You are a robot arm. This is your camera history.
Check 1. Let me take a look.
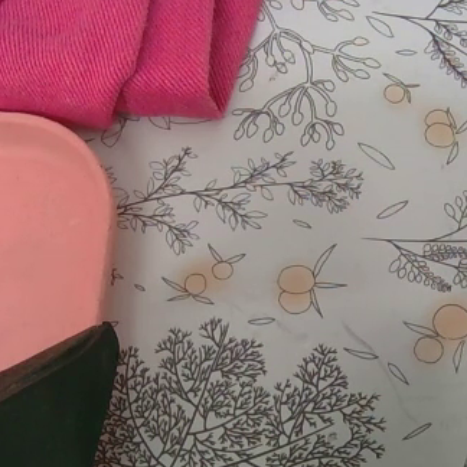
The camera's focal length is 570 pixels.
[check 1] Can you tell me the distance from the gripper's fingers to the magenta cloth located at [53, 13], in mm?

roughly 125mm

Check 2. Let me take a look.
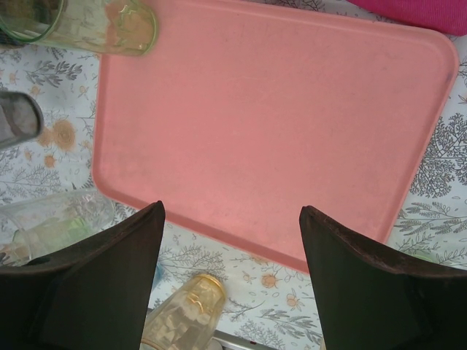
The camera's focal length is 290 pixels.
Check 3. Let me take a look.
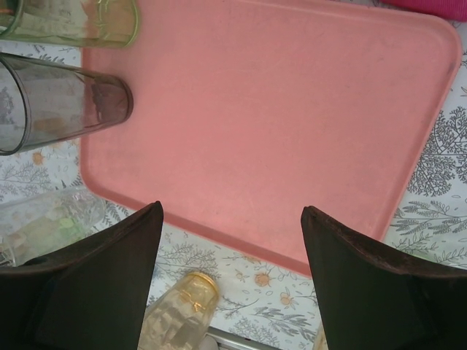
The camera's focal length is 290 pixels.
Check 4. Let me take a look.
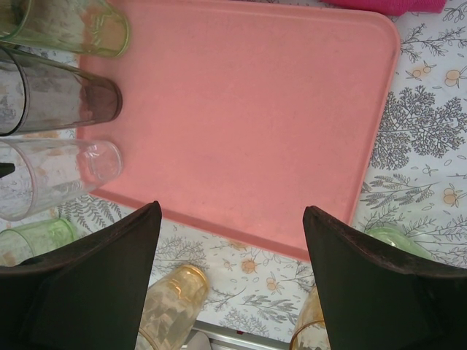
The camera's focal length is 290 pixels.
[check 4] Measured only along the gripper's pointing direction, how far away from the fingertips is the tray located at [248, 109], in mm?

roughly 190mm

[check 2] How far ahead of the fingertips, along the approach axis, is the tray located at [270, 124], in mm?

roughly 165mm

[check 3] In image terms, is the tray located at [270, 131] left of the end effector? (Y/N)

N

